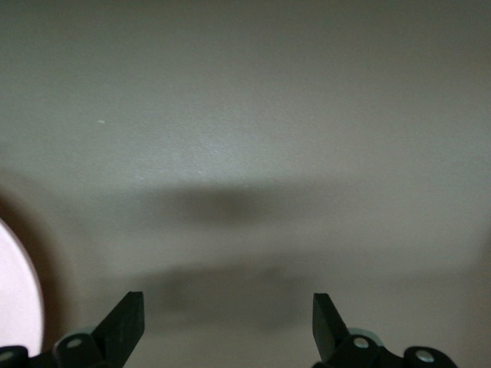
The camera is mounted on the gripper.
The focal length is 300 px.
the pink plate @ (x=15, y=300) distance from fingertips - 5.5 in
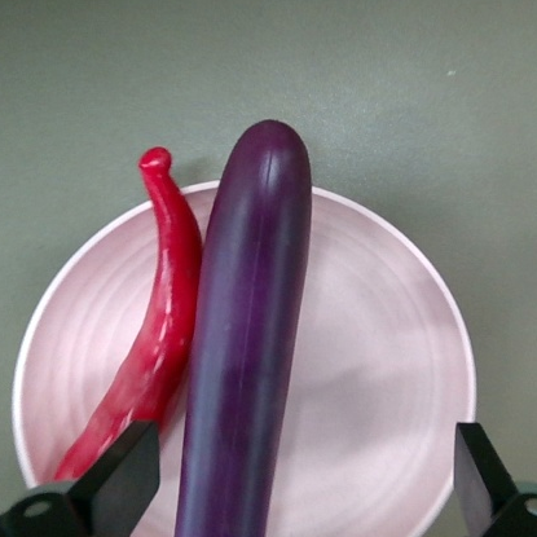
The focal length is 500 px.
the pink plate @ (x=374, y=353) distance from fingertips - 3.2 in
